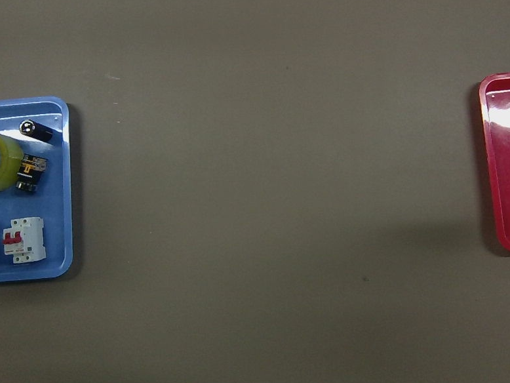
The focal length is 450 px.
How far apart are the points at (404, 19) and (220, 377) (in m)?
0.762
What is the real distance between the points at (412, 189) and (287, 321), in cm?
33.9
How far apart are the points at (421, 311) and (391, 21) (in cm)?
55.8
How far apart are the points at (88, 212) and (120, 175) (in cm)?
8.9
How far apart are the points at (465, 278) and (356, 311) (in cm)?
21.3
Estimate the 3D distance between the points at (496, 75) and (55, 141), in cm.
84.4
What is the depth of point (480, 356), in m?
0.816
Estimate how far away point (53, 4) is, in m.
0.889
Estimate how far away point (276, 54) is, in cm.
87.8
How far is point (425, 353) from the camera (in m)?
0.817
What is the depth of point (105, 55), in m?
0.881
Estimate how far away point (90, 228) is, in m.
0.840
